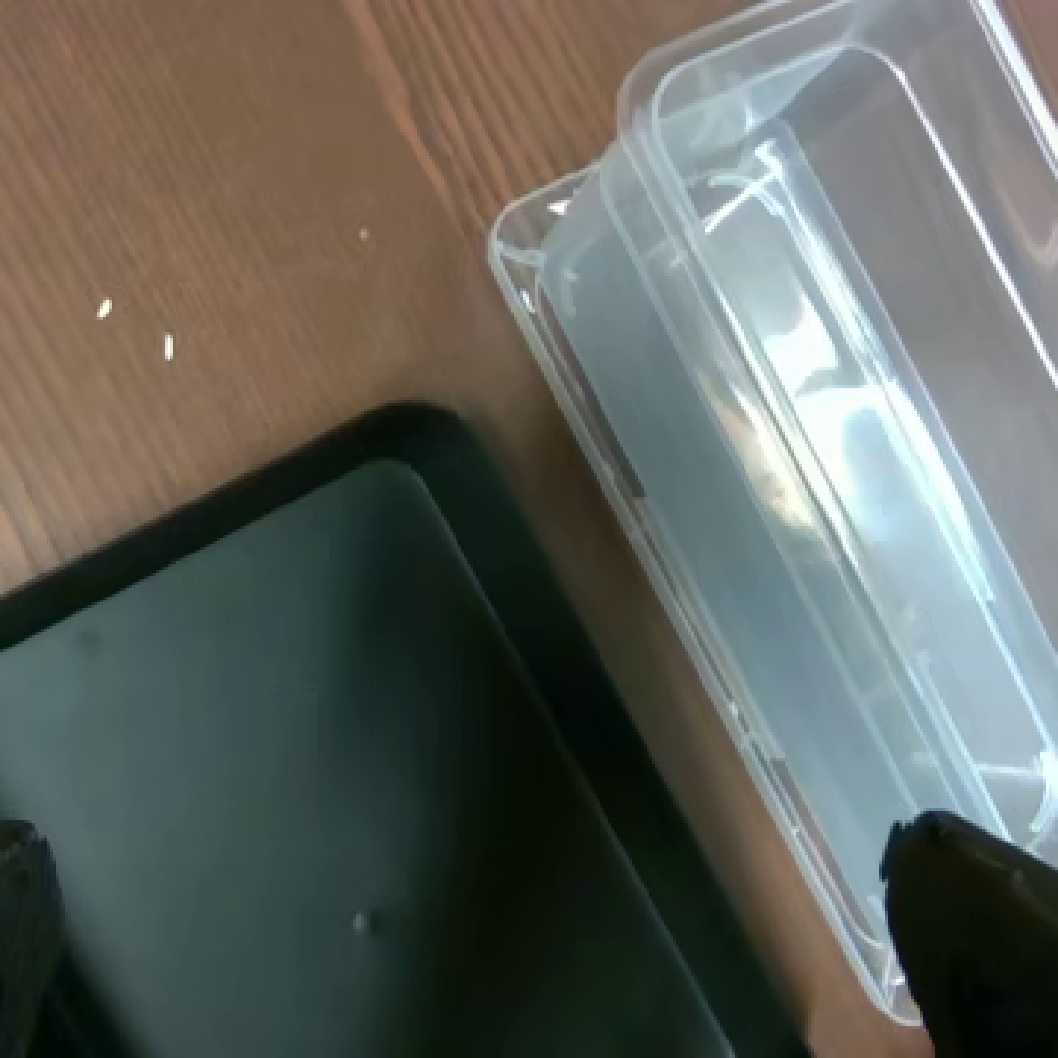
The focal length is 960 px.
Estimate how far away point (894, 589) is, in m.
0.365
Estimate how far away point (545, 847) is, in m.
0.313
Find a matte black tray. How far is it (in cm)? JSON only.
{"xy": [286, 706], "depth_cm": 29.2}
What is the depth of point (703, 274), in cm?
23.7
